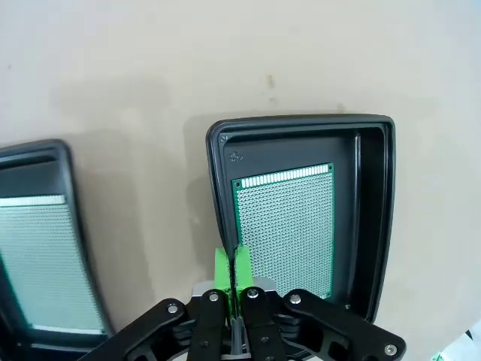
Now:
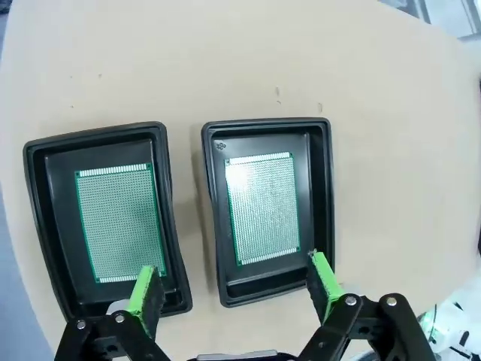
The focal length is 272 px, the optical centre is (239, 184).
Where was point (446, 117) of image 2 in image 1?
out of view
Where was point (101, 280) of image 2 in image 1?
[34, 326]
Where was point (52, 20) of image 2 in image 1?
out of view
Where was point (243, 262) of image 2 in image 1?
hidden
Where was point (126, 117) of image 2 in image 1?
[37, 126]
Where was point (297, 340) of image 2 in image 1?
out of view
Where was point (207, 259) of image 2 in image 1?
hidden
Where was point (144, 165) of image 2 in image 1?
[59, 198]
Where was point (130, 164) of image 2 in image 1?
[42, 194]
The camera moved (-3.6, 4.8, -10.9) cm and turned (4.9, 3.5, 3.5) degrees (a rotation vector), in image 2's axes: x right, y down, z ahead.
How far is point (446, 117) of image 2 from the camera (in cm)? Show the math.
In image 1: out of view, so can't triangulate
Depth ~ 39.8 cm
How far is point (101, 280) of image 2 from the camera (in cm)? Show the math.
In image 1: (34, 326)
Lens distortion: too large to triangulate
Depth ~ 25.2 cm
